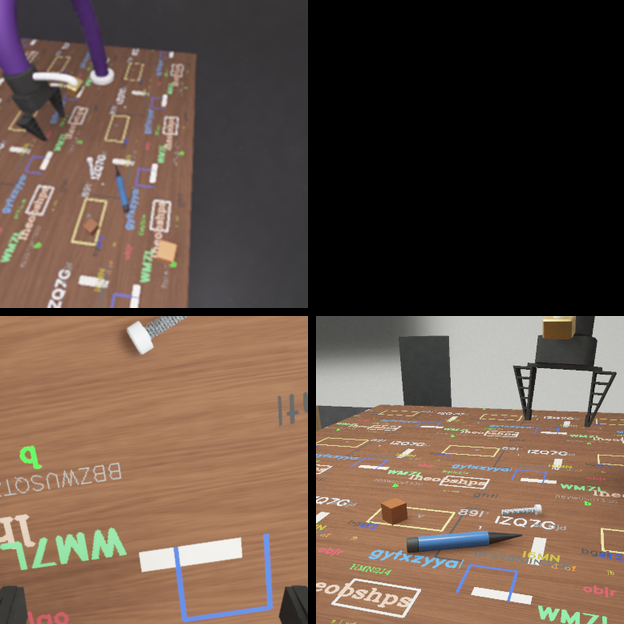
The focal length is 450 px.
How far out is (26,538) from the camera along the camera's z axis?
0.262 metres

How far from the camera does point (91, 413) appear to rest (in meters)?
0.245

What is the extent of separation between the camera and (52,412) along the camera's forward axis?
24.2cm

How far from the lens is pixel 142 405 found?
247mm

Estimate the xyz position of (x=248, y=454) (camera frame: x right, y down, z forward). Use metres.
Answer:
(0.053, -0.009, 0.261)

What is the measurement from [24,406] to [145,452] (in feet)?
0.235

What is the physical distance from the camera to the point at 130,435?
0.251 meters

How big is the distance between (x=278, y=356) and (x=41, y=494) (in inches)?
5.97

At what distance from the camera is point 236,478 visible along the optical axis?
265 millimetres

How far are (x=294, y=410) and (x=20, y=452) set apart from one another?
0.154m

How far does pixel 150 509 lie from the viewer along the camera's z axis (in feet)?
0.870

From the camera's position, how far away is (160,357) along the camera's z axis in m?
0.240

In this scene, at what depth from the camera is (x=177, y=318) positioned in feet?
0.742

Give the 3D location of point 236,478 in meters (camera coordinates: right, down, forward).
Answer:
(0.048, 0.005, 0.265)

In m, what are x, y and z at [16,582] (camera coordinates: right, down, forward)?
(-0.085, 0.069, 0.270)
